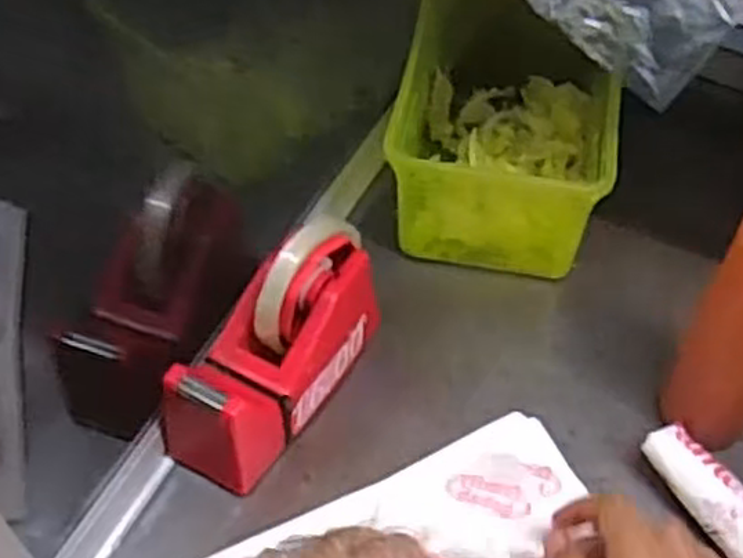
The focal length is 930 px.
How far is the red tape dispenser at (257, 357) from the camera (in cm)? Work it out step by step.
Edges: (360, 237), (172, 459)
Actual size ≈ 17.8 cm
Apparent size = √((360 - 172)² + (459 - 237)²) = 291 px
Distance = focal length · actual size / apparent size = 930 · 17.8 / 291 = 56.9 cm
